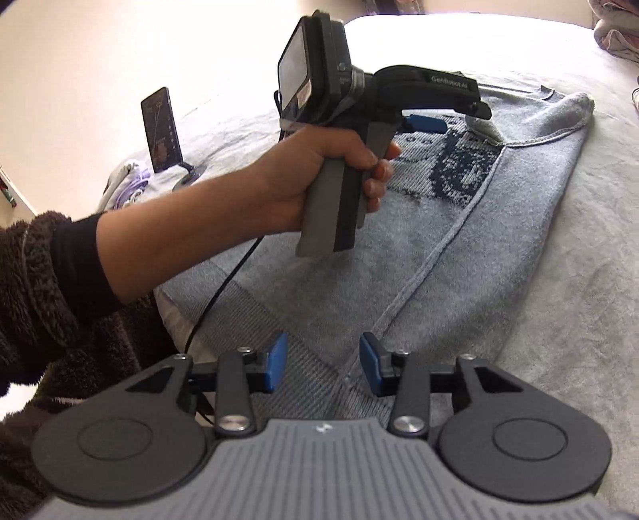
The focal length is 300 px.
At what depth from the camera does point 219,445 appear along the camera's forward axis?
4.7cm

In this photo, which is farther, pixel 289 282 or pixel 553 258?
pixel 289 282

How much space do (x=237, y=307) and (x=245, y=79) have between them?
1.236m

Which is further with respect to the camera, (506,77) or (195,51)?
(195,51)

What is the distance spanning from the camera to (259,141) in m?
0.486

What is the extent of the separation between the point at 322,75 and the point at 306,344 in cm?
18.5

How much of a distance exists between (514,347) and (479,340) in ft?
0.078

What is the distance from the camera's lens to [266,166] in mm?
198

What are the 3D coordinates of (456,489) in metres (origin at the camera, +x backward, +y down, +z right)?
(-0.035, 0.037, 0.022)

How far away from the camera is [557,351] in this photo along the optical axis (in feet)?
0.427

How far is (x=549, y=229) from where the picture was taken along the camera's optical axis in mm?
177

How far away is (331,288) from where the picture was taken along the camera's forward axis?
226 mm

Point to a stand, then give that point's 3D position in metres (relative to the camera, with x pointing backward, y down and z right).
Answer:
[188, 176], at (-0.533, -0.178, -0.265)

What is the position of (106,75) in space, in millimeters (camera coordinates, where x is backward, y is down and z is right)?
(-1087, -1077, -1222)

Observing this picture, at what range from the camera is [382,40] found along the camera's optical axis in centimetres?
79.9

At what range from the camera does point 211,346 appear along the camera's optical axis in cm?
23.2

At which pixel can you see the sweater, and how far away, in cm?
[447,248], 20.7 cm

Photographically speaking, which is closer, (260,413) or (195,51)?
(260,413)

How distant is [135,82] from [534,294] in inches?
77.18
